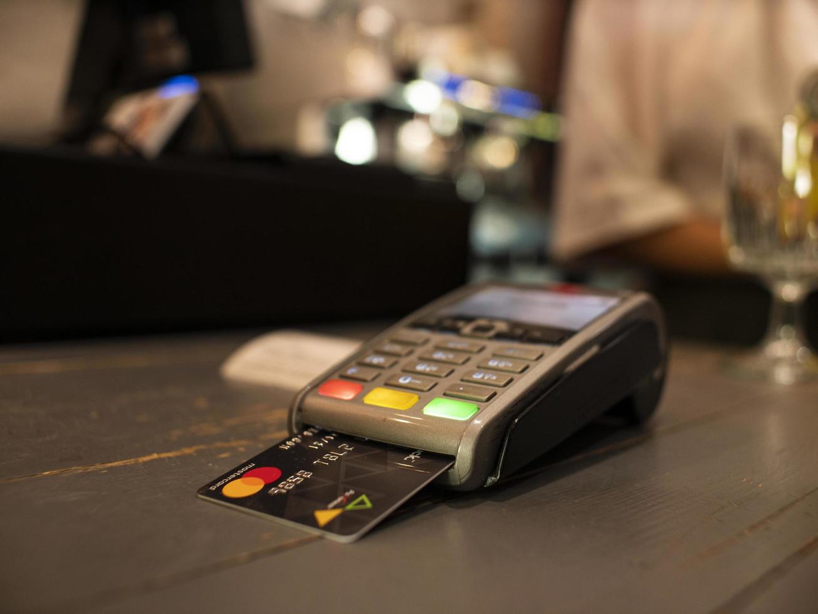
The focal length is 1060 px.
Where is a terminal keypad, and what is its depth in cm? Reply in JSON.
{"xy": [437, 372], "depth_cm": 35.1}
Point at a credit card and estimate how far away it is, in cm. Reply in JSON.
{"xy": [328, 483], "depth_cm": 30.6}
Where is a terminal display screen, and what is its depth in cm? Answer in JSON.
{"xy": [534, 307], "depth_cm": 40.0}
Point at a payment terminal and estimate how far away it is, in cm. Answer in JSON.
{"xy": [496, 374], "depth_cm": 34.0}
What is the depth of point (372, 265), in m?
0.717
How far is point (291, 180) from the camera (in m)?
0.661
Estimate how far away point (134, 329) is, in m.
0.594
